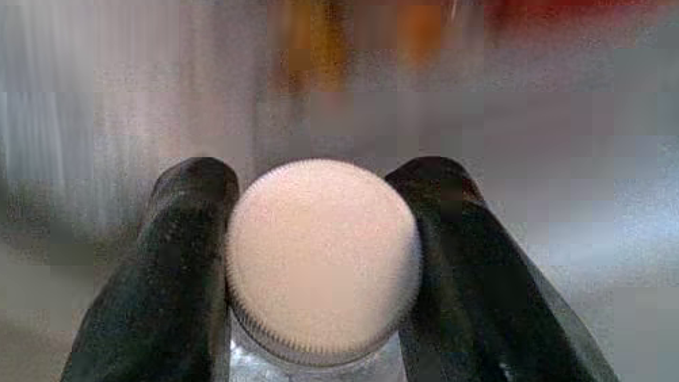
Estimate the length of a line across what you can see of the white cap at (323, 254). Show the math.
Physical span ≈ 2.9 cm
Edges: (323, 160), (323, 365)
Span in the image = 365 - 160 = 205 px
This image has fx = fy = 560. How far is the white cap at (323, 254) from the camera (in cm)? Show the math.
Distance from the camera = focal length * physical span / span in the image = 560 * 2.9 / 205 = 7.9 cm
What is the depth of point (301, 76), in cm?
47.8
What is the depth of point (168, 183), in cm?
8.9
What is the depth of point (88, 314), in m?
0.07
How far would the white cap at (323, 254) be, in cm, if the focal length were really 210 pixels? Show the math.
Distance from the camera = focal length * physical span / span in the image = 210 * 2.9 / 205 = 3.0 cm
